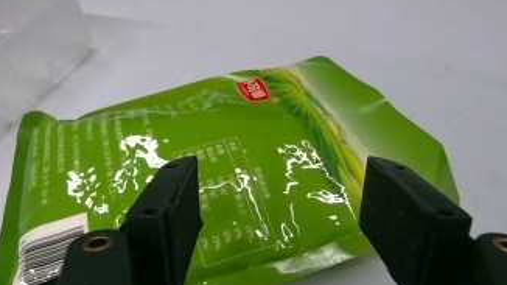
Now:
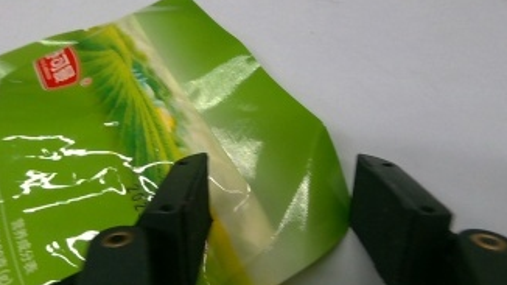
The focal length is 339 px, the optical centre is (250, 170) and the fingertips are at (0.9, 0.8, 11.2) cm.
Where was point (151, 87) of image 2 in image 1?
[320, 108]
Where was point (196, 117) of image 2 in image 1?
[350, 130]
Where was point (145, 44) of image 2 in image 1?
[307, 83]
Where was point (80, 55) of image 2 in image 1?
[267, 84]
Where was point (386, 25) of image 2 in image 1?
[475, 95]
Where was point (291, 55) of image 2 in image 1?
[410, 104]
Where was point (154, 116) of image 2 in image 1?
[326, 124]
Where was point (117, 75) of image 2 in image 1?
[297, 98]
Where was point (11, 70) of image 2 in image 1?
[222, 88]
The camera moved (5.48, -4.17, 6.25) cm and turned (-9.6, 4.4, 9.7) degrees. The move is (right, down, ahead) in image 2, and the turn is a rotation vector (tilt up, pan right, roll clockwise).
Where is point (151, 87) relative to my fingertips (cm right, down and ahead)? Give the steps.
Match in image 1: (320, 108)
Lens distortion: small
Corrected for the turn = (320, 108) rotated by (9.6, -4.4, -9.7) degrees = (279, 39)
Parallax in x = 279 - 151 = 128 px
Pixels from centre = 279 - 250 = 29 px
Depth = (focal length * move right - pixels from centre * move ahead) / parallax = (339 * 5.48 - 29 * 6.25) / 128 = (1857.72 - 181.25) / 128 = 1676.47 / 128 = 13.1 cm
Right of the camera = (x - centre x) * depth / focal length = (151 - 250) * 13.1 / 339 = -3.8 cm
Down from the camera = (y - centre y) * depth / focal length = (87 - 170) * 13.1 / 339 = -3.2 cm
From the fingertips = (right, down, depth) - fingertips = (-3.8, -3.2, 13.1) - (0.9, 0.8, 11.2) = (-4.7, -4.0, 1.9) cm
Is that point where the fingertips would close? no
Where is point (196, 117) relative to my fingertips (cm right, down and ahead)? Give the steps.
Match in image 1: (350, 130)
Lens distortion: small
Corrected for the turn = (350, 130) rotated by (9.6, -4.4, -9.7) degrees = (312, 58)
Parallax in x = 312 - 196 = 116 px
Pixels from centre = 312 - 250 = 62 px
Depth = (focal length * move right - pixels from centre * move ahead) / parallax = (339 * 5.48 - 62 * 6.25) / 116 = (1857.72 - 387.5) / 116 = 1470.22 / 116 = 12.7 cm
Right of the camera = (x - centre x) * depth / focal length = (196 - 250) * 12.7 / 339 = -2.0 cm
Down from the camera = (y - centre y) * depth / focal length = (117 - 170) * 12.7 / 339 = -2.0 cm
From the fingertips = (right, down, depth) - fingertips = (-2.0, -2.0, 12.7) - (0.9, 0.8, 11.2) = (-2.9, -2.8, 1.5) cm
Is that point where the fingertips would close? no
